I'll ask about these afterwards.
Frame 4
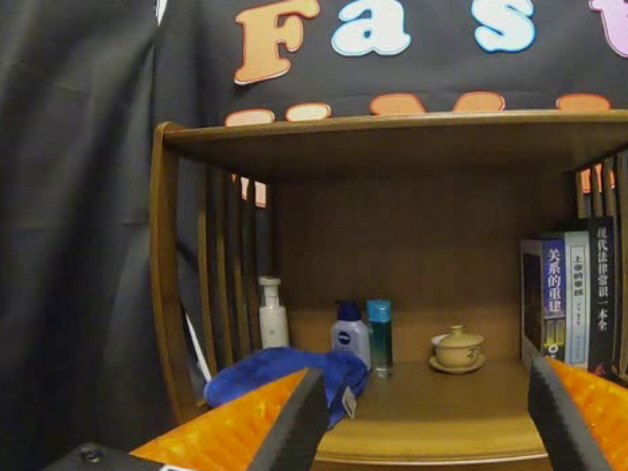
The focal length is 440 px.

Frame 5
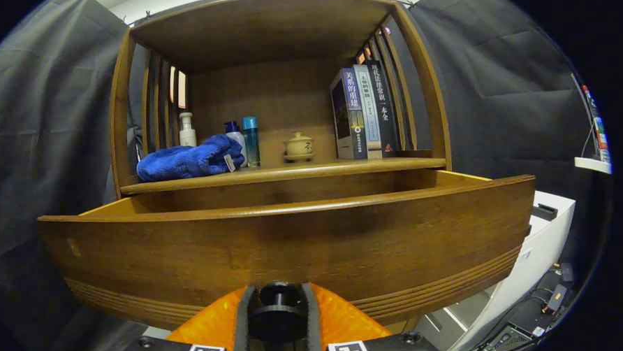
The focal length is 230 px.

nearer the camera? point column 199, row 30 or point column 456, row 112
Point column 199, row 30.
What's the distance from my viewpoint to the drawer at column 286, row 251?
144 millimetres.
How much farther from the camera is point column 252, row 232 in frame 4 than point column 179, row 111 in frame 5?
183 millimetres.
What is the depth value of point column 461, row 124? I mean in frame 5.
1158 millimetres.
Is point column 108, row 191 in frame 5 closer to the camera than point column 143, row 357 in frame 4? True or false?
True.
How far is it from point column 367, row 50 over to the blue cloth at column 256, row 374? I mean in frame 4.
1090 millimetres.
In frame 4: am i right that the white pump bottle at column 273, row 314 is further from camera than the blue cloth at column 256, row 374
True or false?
True.
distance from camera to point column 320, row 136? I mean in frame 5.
679 millimetres.
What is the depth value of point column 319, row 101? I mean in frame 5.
667 millimetres.
